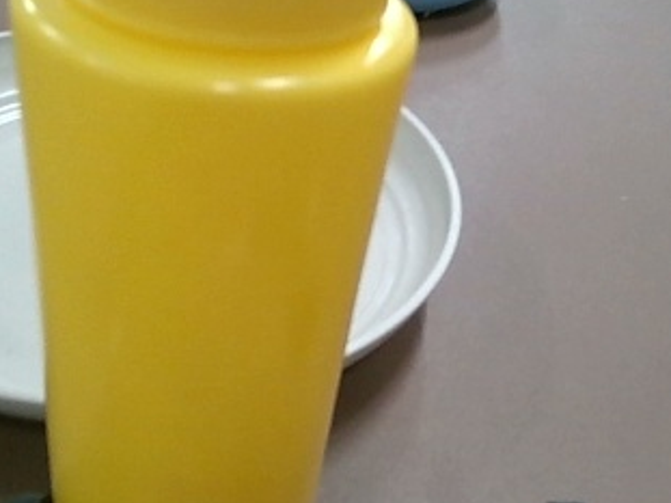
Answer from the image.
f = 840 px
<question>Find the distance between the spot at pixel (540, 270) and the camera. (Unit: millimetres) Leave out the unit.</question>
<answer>287</answer>
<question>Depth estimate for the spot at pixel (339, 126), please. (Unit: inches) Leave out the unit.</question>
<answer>3.6</answer>
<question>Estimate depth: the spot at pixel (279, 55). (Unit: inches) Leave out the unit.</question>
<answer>3.4</answer>
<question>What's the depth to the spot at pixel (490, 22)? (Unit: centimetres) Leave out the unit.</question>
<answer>45.0</answer>
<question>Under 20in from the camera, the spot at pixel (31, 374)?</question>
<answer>yes</answer>
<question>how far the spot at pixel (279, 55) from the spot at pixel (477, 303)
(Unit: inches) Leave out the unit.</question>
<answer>7.6</answer>
